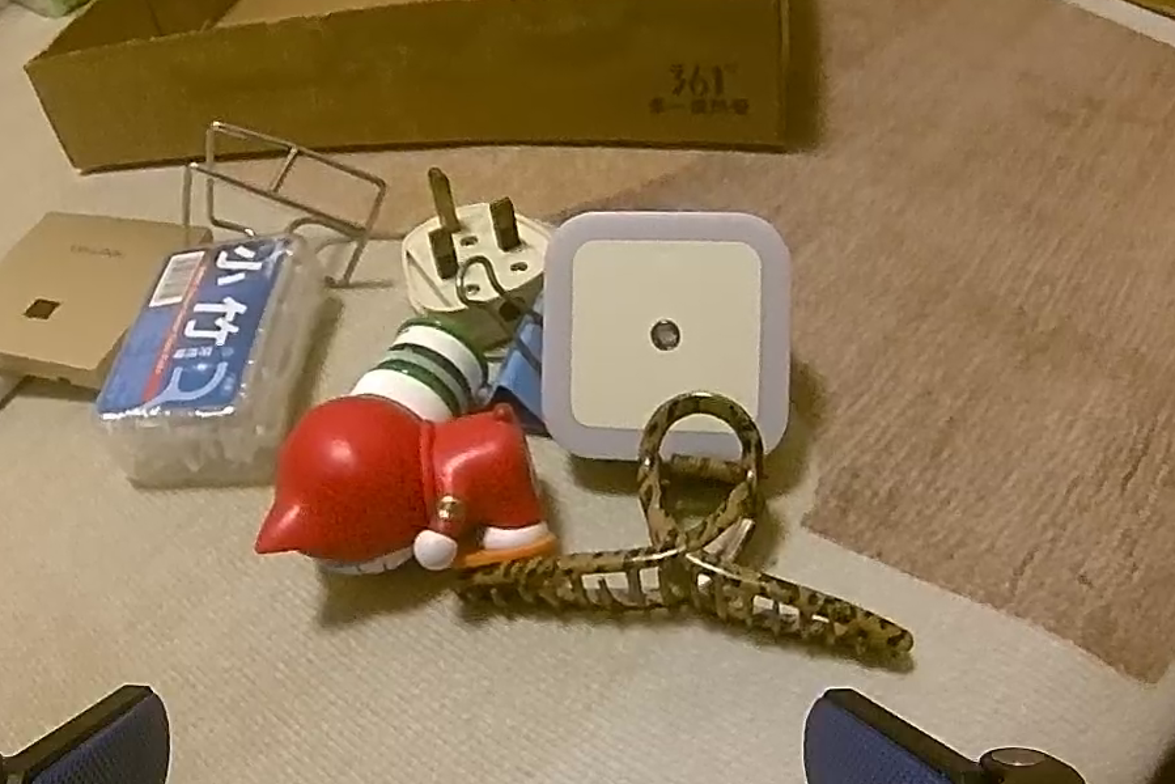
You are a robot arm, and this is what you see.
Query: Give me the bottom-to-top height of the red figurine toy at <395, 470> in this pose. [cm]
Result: In this pose, the height of the red figurine toy at <395, 470> is 4.0 cm.
